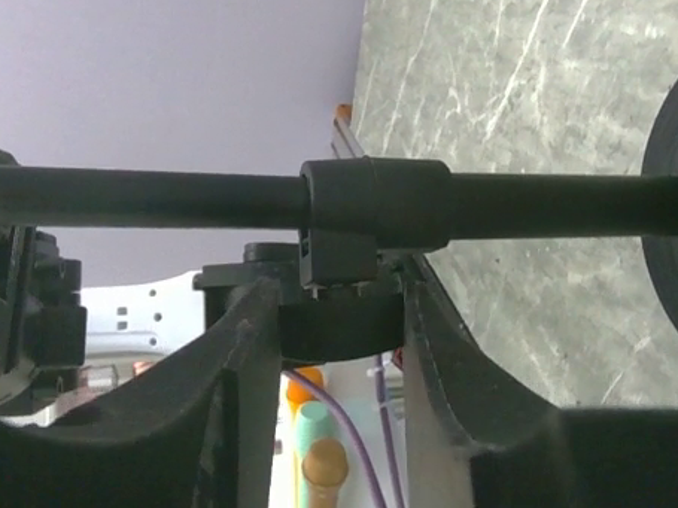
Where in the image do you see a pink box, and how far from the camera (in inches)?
Not visible
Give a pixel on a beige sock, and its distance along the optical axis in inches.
No beige sock in view
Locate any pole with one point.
[145, 195]
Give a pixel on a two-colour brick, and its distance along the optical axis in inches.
Not in frame
